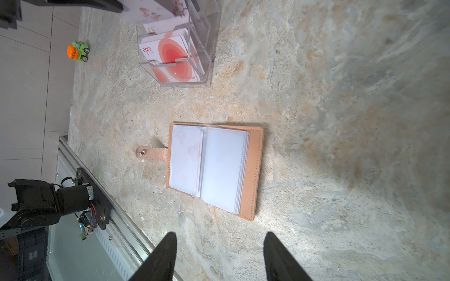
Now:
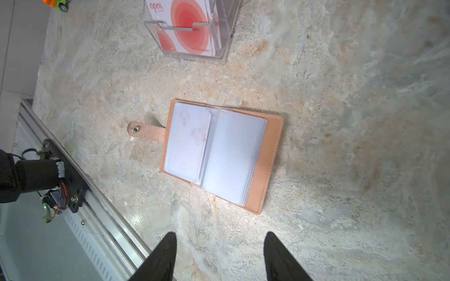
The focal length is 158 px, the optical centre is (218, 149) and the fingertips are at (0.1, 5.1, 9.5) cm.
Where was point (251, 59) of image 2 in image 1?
[231, 79]
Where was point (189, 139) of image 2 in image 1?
[187, 156]
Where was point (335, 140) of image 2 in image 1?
[313, 143]
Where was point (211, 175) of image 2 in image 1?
[208, 187]
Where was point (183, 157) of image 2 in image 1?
[183, 173]
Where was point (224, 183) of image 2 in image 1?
[219, 193]
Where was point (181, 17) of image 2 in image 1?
[167, 55]
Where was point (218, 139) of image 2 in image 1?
[210, 154]
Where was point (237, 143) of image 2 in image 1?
[225, 156]
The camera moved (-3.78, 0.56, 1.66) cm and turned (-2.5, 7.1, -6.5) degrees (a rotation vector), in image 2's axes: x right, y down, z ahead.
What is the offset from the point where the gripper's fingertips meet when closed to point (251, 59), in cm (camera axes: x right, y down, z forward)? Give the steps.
Match in image 1: (231, 79)
Lens distortion: small
Without the rotation = (231, 79) rotated by (2.5, -7.1, 6.5) degrees = (220, 72)
Shift in x = 220 - 251 = -31 px
Pixels from centre = 220 - 218 = 2 px
Depth = (focal length · move right - pixels from centre · move ahead) / shift = (158 · (-3.78) - 2 · 1.66) / (-31) = (-597.24 - 3.32) / (-31) = -600.56 / (-31) = 19.4 cm
Right of the camera ≈ 4.1 cm
Down from the camera ≈ -10.3 cm
From the fingertips = (right, down, depth) - fingertips = (4.1, -10.3, 19.4) - (0.1, 5.1, 9.5) = (4.0, -15.4, 9.9) cm
Would closing now pinch that exact spot? no
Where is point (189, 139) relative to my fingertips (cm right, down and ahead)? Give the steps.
Match in image 1: (187, 156)
Lens distortion: small
Without the rotation = (187, 156) rotated by (2.5, -7.1, 6.5) degrees = (166, 144)
Shift in x = 166 - 189 = -23 px
Pixels from centre = 166 - 218 = -52 px
Depth = (focal length · move right - pixels from centre · move ahead) / shift = (158 · (-3.78) - (-52) · 1.66) / (-23) = (-597.24 - (-86.32)) / (-23) = -510.92 / (-23) = 22.2 cm
Right of the camera = (x - centre x) · depth / focal length = (189 - 218) · 22.2 / 158 = -4.1 cm
Down from the camera = (y - centre y) · depth / focal length = (139 - 149) · 22.2 / 158 = -1.4 cm
From the fingertips = (right, down, depth) - fingertips = (-4.1, -1.4, 22.2) - (0.1, 5.1, 9.5) = (-4.2, -6.5, 12.7) cm
Would closing now pinch that exact spot? no
